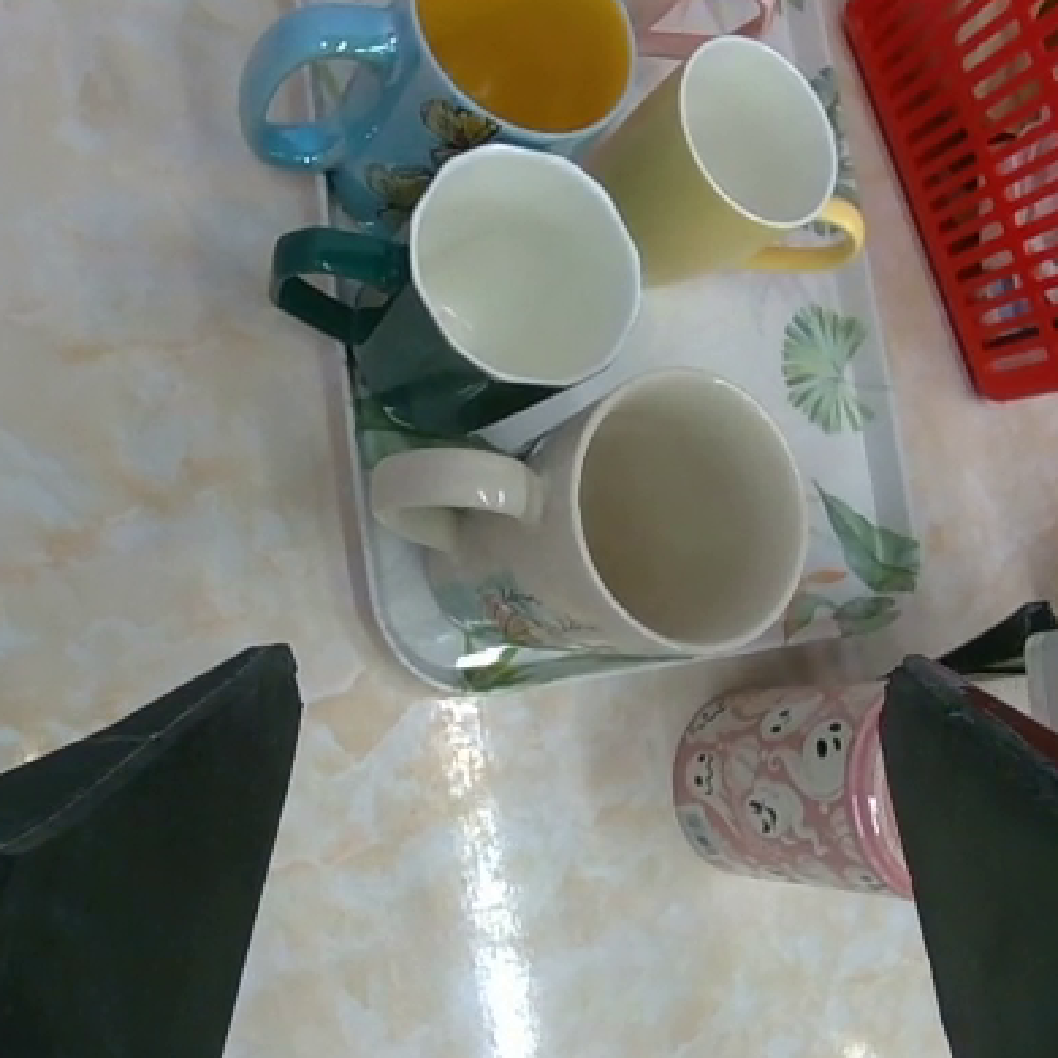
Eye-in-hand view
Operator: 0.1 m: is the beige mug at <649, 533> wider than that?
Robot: no
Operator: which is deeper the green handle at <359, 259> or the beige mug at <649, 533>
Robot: The beige mug.
